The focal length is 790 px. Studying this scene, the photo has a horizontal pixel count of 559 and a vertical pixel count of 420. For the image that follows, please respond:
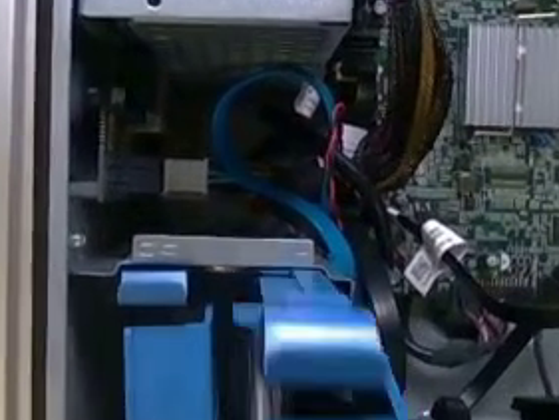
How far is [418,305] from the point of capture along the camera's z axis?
1.105 feet

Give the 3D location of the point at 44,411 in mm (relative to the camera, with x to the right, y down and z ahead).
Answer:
(-54, 46, 178)

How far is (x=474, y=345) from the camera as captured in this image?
32.8 centimetres

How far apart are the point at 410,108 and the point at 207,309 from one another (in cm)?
10.4

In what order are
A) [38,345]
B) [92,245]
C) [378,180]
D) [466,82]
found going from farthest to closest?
1. [466,82]
2. [378,180]
3. [92,245]
4. [38,345]

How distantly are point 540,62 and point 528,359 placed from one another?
0.127 m

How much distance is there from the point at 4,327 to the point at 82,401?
160mm

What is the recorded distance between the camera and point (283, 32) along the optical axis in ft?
0.628

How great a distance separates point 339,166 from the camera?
0.248m

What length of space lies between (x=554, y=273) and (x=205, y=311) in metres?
0.172

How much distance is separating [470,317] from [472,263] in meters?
0.022

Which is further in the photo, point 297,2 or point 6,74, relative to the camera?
point 6,74

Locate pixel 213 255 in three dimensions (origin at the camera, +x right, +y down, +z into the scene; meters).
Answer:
(-0.016, 0.011, 0.191)

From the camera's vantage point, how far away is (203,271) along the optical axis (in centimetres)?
19.3

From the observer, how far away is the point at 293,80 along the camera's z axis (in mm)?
244

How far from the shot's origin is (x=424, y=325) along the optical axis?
0.337 metres

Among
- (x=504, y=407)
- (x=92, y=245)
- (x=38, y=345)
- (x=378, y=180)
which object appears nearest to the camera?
(x=38, y=345)

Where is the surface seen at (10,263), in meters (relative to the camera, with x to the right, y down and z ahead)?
(-0.118, 0.024, 0.342)

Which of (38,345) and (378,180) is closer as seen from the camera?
(38,345)

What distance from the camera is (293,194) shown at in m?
0.248

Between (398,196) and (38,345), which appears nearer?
(38,345)

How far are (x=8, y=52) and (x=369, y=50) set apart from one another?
0.157 m

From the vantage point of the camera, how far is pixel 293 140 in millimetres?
260
